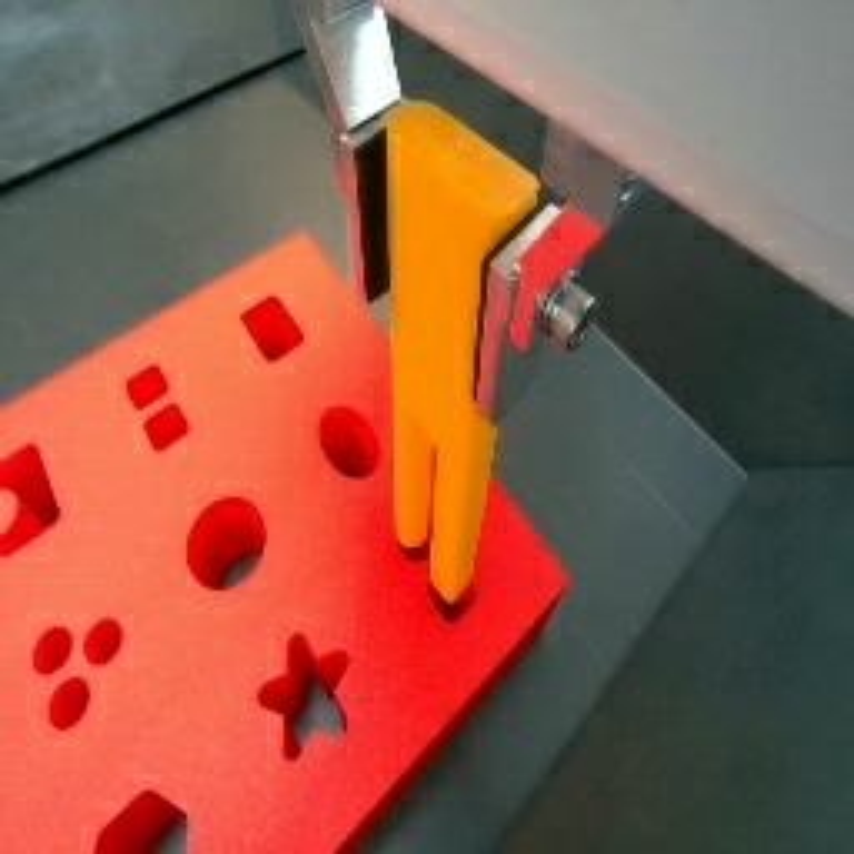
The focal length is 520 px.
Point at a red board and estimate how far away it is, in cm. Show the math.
Position in the image: (148, 682)
Edge pixels: (37, 387), (368, 819)
Size in the image = √((368 − 37)² + (819 − 387)²) = 544 px
Physical size ≈ 23.5 cm
Distance from the camera = focal length × physical size ÷ size in the image = 520 × 23.5 ÷ 544 = 22.5 cm
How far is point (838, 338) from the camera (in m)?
0.275
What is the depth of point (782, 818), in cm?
18.1
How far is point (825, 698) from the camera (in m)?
0.203
